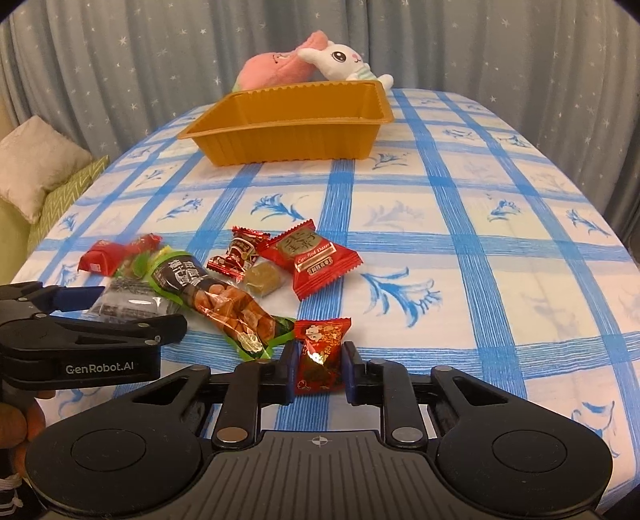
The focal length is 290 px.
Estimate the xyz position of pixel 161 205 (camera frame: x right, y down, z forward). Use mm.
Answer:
(-194, -89, 325)

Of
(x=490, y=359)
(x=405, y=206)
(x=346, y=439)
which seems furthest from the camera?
(x=405, y=206)

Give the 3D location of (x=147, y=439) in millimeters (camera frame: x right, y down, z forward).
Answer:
(-36, 35, 49)

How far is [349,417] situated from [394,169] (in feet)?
0.927

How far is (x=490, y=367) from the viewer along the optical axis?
152 mm

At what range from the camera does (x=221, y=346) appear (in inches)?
7.12

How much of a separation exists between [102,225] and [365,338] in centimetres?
35.8

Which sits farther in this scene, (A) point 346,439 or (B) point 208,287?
(B) point 208,287

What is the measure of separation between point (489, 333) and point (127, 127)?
3.992 ft

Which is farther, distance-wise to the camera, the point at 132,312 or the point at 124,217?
the point at 124,217

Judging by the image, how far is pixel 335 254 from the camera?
200mm

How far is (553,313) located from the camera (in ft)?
0.554

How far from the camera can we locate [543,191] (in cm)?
28.3

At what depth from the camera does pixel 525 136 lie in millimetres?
724

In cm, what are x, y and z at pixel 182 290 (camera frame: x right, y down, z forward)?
(-8.8, 0.9, 18.0)

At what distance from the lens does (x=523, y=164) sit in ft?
1.090

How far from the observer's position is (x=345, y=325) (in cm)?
14.9

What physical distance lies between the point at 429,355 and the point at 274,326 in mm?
93

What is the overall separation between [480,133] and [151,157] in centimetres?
58.2

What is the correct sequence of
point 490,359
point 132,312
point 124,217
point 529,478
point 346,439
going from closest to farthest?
point 529,478 → point 346,439 → point 490,359 → point 132,312 → point 124,217

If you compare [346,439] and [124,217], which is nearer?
[346,439]

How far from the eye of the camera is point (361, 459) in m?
0.050

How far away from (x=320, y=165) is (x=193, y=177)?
0.174 m
